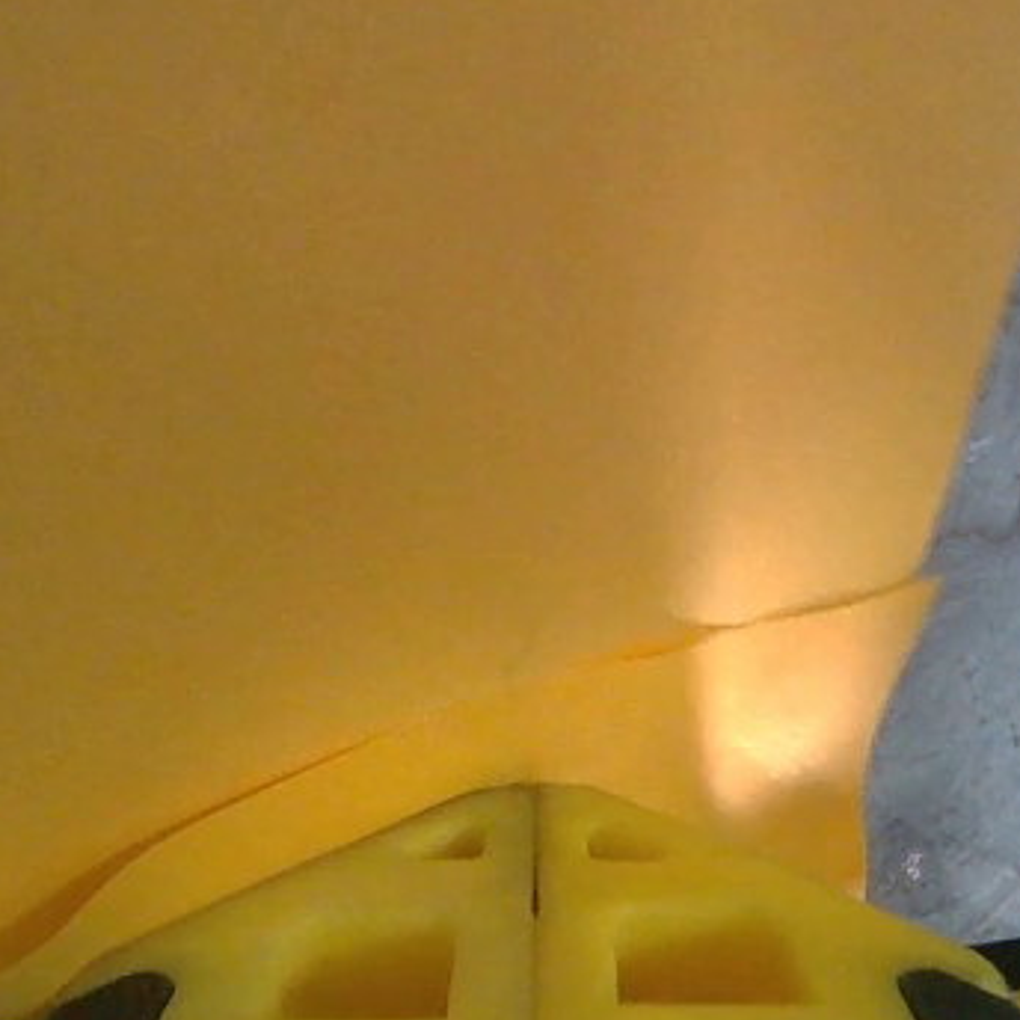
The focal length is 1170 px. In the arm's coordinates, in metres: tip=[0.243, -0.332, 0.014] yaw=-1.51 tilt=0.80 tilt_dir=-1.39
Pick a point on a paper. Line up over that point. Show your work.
Paper: at (351, 149)
Where the gripper would land: (510, 843)
Gap right in the picture: about -0.013 m
Gap up in the picture: about 0.056 m
Picture right, in the arm's axes = (cos(yaw), sin(yaw)) = (cos(-1.51), sin(-1.51)) = (0.061, -0.998)
Picture up, in the arm's axes = (-sin(yaw), cos(yaw)) = (0.998, 0.061)
Move = gap right * picture right + gap up * picture up = -0.013 * (0.061, -0.998) + 0.056 * (0.998, 0.061) = (0.055, 0.016) m
New position = tip + move = (0.243, -0.332) + (0.055, 0.016) = (0.298, -0.316) m
Length of the move = sqrt(0.055^2 + 0.016^2) = 0.057 m
Lined up already (within 0.02 m)? 0.057 >= 0.02, so no
